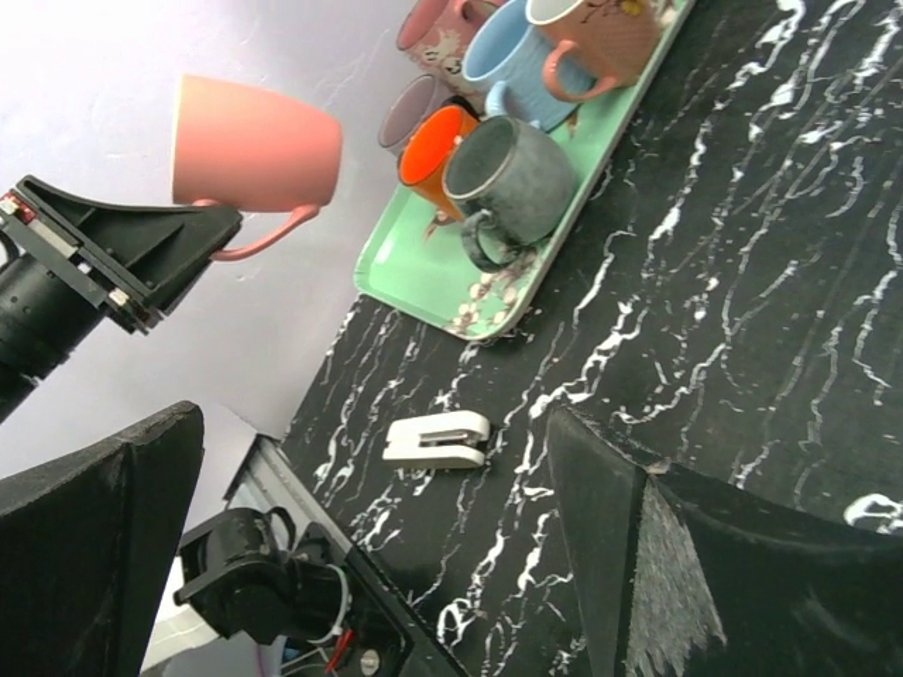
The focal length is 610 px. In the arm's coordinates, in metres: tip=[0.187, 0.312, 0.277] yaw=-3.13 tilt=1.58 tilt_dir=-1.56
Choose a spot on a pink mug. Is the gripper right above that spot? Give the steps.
Pink mug: at (256, 162)
Where the gripper would land: (808, 619)
Offset right in the image ≈ -0.121 m
Offset up in the image ≈ 0.249 m
Image right, in the arm's axes = (cos(yaw), sin(yaw)) = (cos(-3.13), sin(-3.13)) = (-1.000, -0.012)
Image up, in the arm's axes = (-sin(yaw), cos(yaw)) = (0.012, -1.000)
Move = offset right · image right + offset up · image up = -0.121 · (-1.000, -0.012) + 0.249 · (0.012, -1.000) = (0.124, -0.248) m
Goal = tip + move = (0.187, 0.312) + (0.124, -0.248) = (0.311, 0.064) m
Distance to move = √(0.124² + (-0.248)²) = 0.277 m
Lined up (within 0.02 m)? 0.277 ≥ 0.02, so no
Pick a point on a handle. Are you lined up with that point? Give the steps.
Handle: at (567, 45)
Where the gripper would land: (808, 619)
Offset right in the image ≈ 0.029 m, after correcting for the viewing angle (in raw pixels, the point is left of the landing spot)
Offset up in the image ≈ 0.406 m
Image right, in the arm's axes = (cos(yaw), sin(yaw)) = (cos(-3.13), sin(-3.13)) = (-1.000, -0.012)
Image up, in the arm's axes = (-sin(yaw), cos(yaw)) = (0.012, -1.000)
Move = offset right · image right + offset up · image up = 0.029 · (-1.000, -0.012) + 0.406 · (0.012, -1.000) = (-0.024, -0.406) m
Goal = tip + move = (0.187, 0.312) + (-0.024, -0.406) = (0.163, -0.094) m
Distance to move = √((-0.024)² + (-0.406)²) = 0.407 m
Lined up (within 0.02 m)? 0.407 ≥ 0.02, so no
